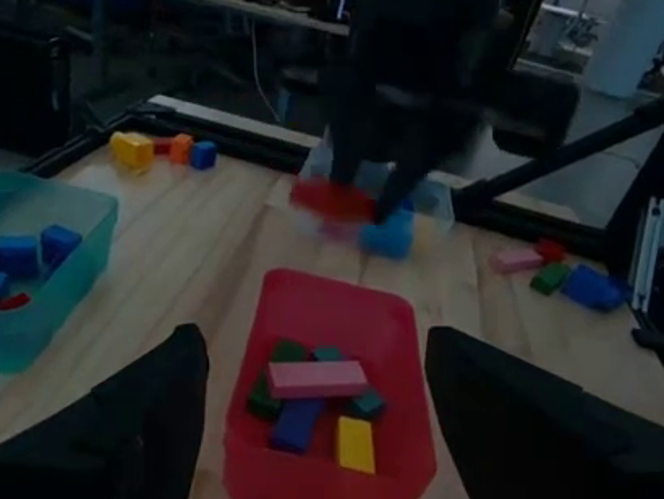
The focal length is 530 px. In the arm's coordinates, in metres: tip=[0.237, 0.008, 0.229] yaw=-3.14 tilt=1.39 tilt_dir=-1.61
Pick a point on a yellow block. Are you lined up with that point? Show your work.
Yellow block: pixel (357, 436)
Where the gripper would land, going straight down: below the picture
Offset right in the picture: about 0.094 m
Offset up in the picture: about 0.175 m
Picture right, in the arm's axes = (cos(yaw), sin(yaw)) = (cos(-3.14), sin(-3.14)) = (-1.000, -0.002)
Picture up, in the arm's axes = (-sin(yaw), cos(yaw)) = (0.002, -1.000)
Move = offset right * picture right + offset up * picture up = 0.094 * (-1.000, -0.002) + 0.175 * (0.002, -1.000) = (-0.094, -0.175) m
Target = tip + move = (0.237, 0.008) + (-0.094, -0.175) = (0.143, -0.167) m
Length of the move = sqrt((-0.094)^2 + (-0.175)^2) = 0.199 m
Lined up (within 0.02 m)? 0.199 >= 0.02, so no
